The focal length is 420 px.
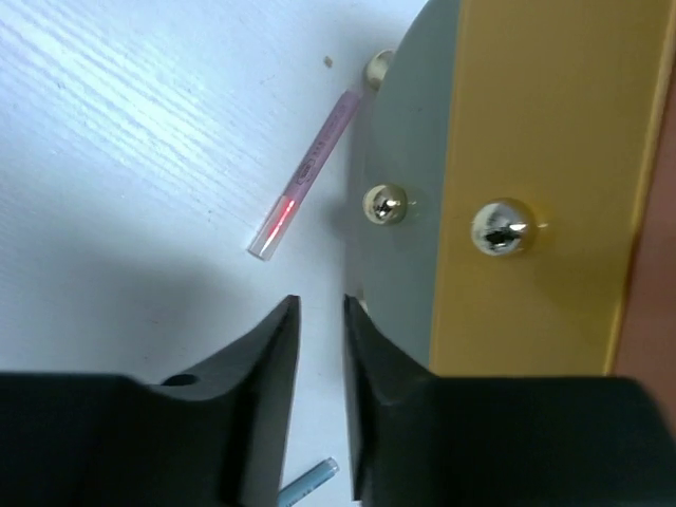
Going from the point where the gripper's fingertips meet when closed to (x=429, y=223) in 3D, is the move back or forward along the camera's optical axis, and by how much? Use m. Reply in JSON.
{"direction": "forward", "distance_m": 0.043}

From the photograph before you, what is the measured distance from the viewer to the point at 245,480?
0.083 metres

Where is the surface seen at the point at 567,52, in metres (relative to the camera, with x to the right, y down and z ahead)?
(0.070, -0.063, 0.125)

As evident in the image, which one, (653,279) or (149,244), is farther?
(149,244)

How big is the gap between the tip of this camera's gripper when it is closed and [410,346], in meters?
0.087

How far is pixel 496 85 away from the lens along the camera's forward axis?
0.466 feet

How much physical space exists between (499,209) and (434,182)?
51 mm

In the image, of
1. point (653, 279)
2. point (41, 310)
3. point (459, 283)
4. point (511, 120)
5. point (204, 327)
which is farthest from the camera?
point (204, 327)

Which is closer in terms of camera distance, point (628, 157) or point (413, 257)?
point (628, 157)

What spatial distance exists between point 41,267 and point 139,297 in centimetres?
4.6

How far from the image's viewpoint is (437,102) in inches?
7.24

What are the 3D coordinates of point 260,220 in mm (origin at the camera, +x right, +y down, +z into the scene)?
(-46, -23, 246)

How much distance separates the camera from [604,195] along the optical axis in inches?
4.81

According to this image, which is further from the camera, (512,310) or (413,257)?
(413,257)

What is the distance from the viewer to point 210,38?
0.212m

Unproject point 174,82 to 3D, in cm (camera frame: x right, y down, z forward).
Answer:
(-8.3, -9.0, 20.8)

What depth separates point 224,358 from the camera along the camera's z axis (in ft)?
0.303

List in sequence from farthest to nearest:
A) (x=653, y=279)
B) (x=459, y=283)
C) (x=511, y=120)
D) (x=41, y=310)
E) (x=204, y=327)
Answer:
(x=204, y=327) → (x=41, y=310) → (x=459, y=283) → (x=511, y=120) → (x=653, y=279)

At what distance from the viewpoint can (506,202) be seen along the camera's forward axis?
0.465 feet

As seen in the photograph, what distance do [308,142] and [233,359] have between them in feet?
0.603

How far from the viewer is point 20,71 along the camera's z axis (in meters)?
0.178

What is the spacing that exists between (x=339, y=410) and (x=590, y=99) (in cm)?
25.3

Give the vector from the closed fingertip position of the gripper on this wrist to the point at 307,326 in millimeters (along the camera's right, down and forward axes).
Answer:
(-14, 28, 127)

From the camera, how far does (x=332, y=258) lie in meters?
0.274

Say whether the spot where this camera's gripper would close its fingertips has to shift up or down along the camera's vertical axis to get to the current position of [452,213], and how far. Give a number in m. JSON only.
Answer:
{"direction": "up", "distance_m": 0.034}

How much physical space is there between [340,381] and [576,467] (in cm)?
28.0

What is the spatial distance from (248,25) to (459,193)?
5.95 inches
